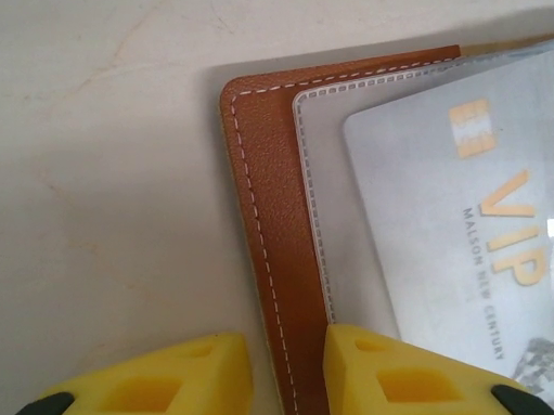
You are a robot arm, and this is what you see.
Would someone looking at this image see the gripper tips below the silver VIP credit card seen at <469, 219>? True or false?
true

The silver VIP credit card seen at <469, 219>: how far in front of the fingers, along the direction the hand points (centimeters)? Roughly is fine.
1 cm

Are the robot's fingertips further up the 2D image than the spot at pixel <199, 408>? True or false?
true

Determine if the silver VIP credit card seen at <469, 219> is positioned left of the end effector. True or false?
false

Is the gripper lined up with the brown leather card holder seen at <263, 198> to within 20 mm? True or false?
false

